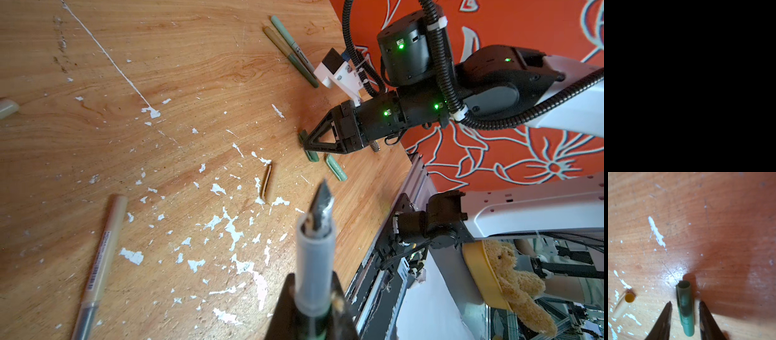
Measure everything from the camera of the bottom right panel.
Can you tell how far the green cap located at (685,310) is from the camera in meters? 0.09 m
